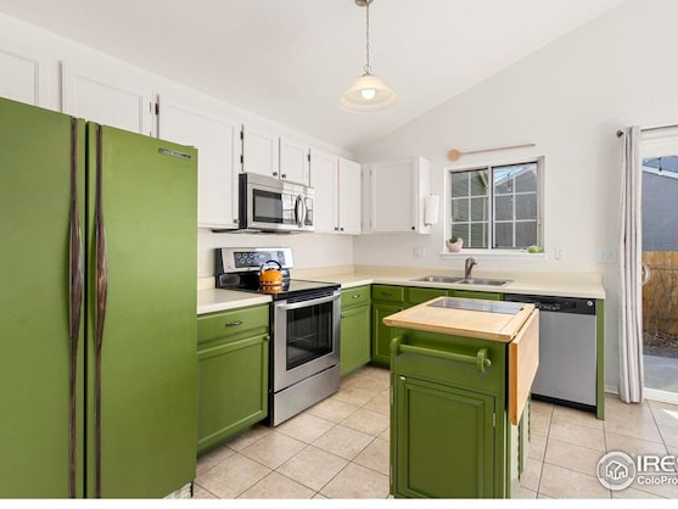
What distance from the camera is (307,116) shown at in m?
3.54

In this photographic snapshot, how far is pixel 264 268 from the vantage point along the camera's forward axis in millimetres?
3304

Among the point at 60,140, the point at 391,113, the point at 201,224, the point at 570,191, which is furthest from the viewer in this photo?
the point at 391,113

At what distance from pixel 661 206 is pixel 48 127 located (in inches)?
157

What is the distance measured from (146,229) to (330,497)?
1575 millimetres

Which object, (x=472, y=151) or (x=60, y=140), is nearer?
(x=60, y=140)

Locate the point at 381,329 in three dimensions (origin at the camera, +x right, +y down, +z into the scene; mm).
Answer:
(427, 737, 3660)

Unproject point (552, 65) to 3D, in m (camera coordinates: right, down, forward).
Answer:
(1.95, -1.73, 3.30)

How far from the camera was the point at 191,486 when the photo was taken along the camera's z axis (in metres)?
1.94

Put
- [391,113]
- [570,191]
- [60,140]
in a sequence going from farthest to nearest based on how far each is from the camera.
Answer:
[391,113]
[570,191]
[60,140]

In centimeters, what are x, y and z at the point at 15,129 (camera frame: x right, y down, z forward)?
(-110, -43, 132)

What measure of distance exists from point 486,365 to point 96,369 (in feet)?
5.12

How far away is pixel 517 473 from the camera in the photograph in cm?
179

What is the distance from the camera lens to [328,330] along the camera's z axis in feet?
9.95

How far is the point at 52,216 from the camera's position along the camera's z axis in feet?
4.67

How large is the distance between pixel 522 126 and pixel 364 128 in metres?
1.59

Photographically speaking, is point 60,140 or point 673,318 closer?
point 60,140

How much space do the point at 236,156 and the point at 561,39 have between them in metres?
3.04

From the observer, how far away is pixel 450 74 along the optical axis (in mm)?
3439

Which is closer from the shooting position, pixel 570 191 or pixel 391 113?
pixel 570 191

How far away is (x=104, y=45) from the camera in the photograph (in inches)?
88.7

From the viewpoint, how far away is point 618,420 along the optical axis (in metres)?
2.59

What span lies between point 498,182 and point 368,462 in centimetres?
290
